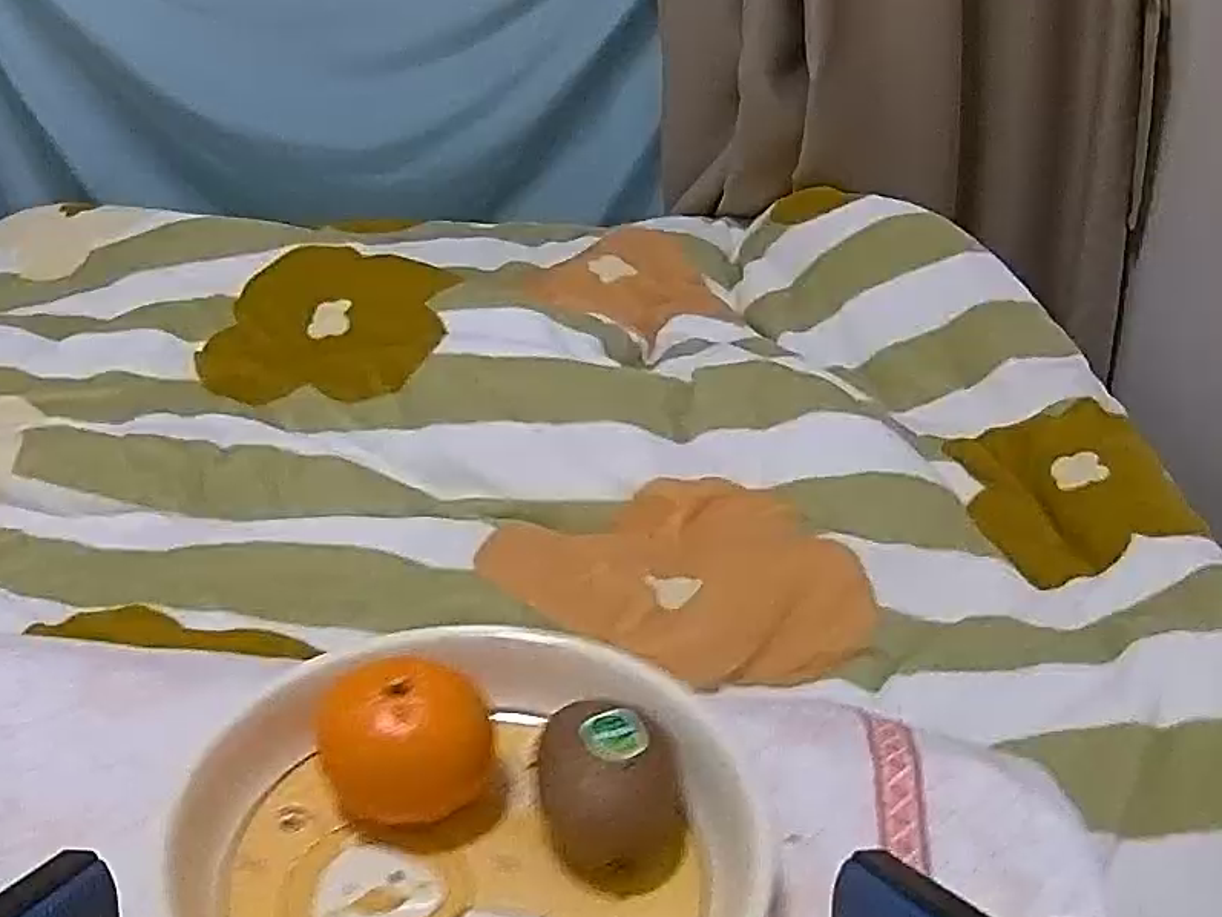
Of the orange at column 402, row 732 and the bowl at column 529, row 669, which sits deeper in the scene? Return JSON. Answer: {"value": "bowl"}
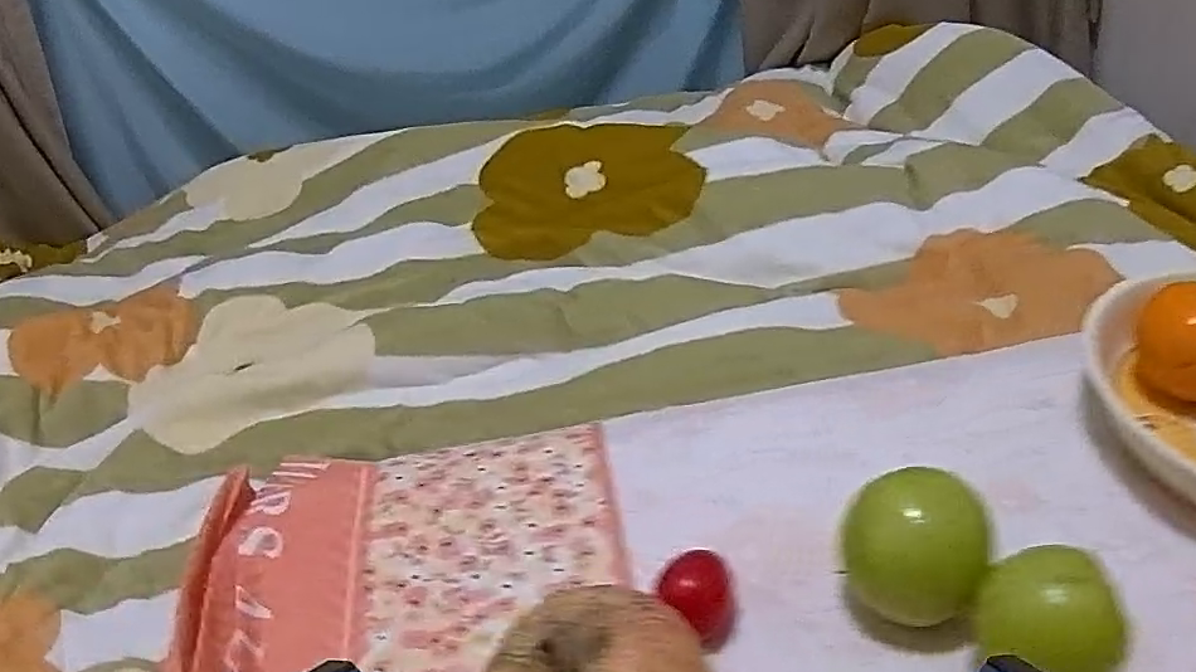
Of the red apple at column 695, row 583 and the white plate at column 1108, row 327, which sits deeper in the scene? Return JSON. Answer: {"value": "white plate"}
